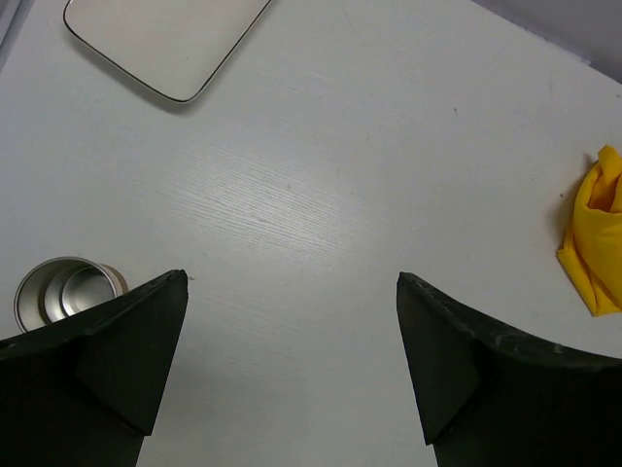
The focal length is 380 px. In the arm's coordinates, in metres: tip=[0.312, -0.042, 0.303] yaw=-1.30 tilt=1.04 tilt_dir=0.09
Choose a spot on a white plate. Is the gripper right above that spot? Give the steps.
White plate: pixel (160, 39)
Where the gripper would land: (225, 283)
Offset right in the image ≈ -0.083 m
Offset up in the image ≈ 0.274 m
Image right, in the arm's axes = (cos(yaw), sin(yaw)) = (cos(-1.30), sin(-1.30)) = (0.267, -0.964)
Image up, in the arm's axes = (-sin(yaw), cos(yaw)) = (0.964, 0.267)
Move = offset right × image right + offset up × image up = -0.083 × (0.267, -0.964) + 0.274 × (0.964, 0.267) = (0.242, 0.153) m
Target = tip + move = (0.312, -0.042) + (0.242, 0.153) = (0.554, 0.111) m
Distance to move = √(0.242² + 0.153²) = 0.286 m
Lined up (within 0.02 m)? 0.286 ≥ 0.02, so no
